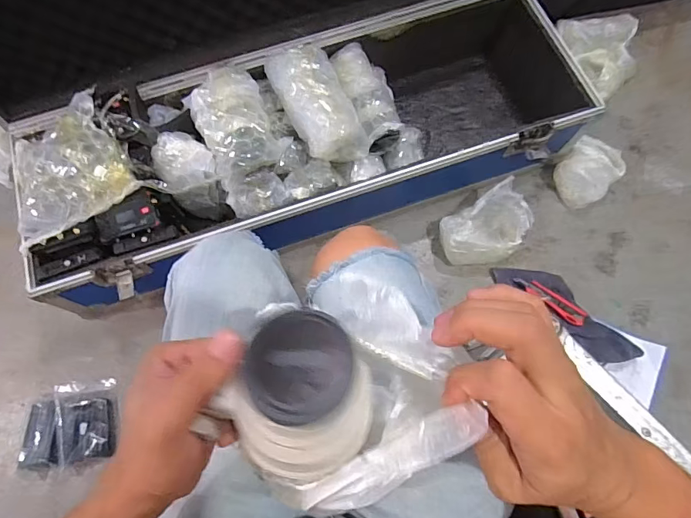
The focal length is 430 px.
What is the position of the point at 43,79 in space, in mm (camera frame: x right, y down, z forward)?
(-599, -357, 817)

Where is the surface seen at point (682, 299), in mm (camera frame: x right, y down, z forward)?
(716, 86, 976)

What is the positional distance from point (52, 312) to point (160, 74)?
55.7 cm

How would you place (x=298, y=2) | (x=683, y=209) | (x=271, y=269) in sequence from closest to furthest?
(x=271, y=269)
(x=298, y=2)
(x=683, y=209)

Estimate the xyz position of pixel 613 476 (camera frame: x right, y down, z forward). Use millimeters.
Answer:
(149, 122, 253)

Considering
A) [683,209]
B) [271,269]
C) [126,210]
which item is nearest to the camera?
[271,269]

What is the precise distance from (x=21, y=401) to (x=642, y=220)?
4.621ft

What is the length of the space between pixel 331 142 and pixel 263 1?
0.323 meters

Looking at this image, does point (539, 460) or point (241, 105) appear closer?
point (539, 460)

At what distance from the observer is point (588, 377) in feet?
1.862

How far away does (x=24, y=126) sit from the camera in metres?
0.816

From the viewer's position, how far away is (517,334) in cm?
22.6

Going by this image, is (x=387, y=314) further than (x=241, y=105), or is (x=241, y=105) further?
(x=241, y=105)

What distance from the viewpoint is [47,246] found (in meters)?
0.705

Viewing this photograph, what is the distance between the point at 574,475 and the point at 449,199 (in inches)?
33.22

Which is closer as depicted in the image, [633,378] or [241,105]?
[241,105]

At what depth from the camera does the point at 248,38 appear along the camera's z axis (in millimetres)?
887

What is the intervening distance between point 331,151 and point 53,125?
1.745 feet

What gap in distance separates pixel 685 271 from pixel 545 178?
35.0cm

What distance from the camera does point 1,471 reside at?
82.1 centimetres

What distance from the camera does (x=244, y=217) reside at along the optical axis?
31.74 inches

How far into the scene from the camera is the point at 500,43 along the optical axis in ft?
3.602

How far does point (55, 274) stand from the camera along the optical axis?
2.356ft
